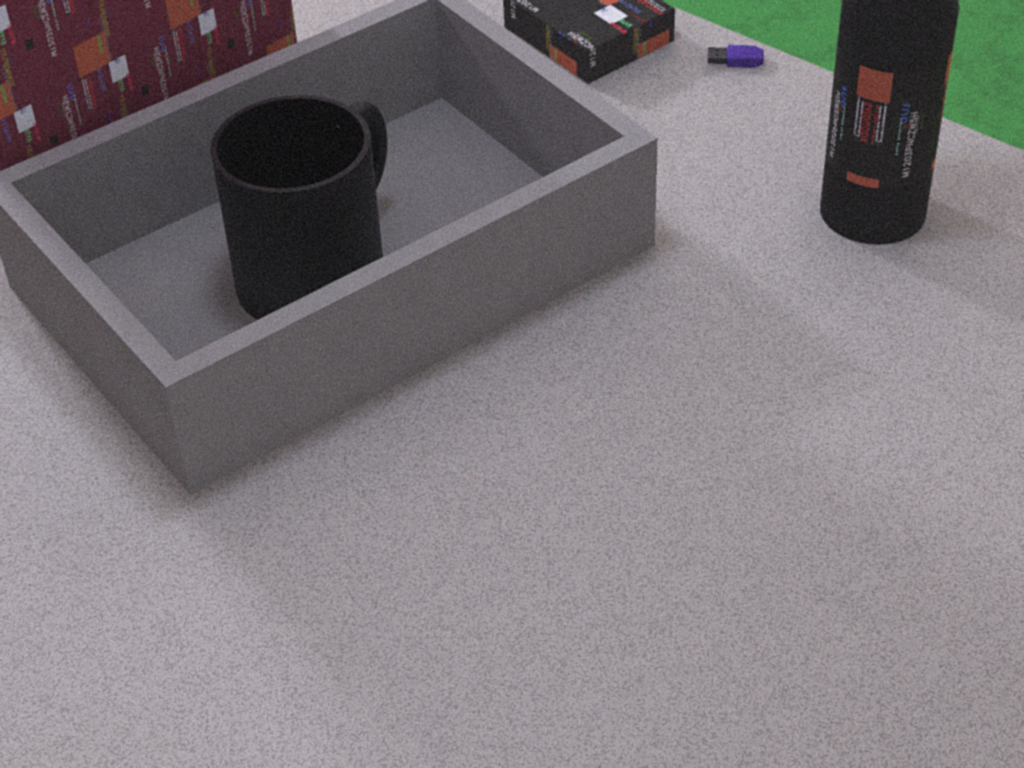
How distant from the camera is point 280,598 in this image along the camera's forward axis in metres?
0.872

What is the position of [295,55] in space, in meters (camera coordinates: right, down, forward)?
(-0.123, -0.187, 1.058)

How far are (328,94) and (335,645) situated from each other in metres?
0.373

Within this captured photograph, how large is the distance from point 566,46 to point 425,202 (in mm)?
157

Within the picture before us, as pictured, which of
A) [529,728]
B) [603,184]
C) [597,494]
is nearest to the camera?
[529,728]

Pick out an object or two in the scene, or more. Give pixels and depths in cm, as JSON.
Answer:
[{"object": "mug", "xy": [303, 221], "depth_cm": 94.7}]

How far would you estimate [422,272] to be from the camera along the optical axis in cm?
93.5

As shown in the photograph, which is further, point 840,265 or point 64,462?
point 840,265

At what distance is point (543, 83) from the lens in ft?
3.406

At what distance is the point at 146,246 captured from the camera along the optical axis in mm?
1054

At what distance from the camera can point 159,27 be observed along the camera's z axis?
1029mm

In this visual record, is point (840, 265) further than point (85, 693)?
Yes

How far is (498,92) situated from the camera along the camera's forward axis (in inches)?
42.71

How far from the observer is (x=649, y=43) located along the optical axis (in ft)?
3.843

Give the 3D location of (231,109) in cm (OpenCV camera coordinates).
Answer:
(-15.8, -15.4, 104.8)

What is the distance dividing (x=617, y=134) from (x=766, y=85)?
0.617 ft

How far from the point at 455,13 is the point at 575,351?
0.760 feet

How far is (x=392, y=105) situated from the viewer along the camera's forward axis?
1124mm
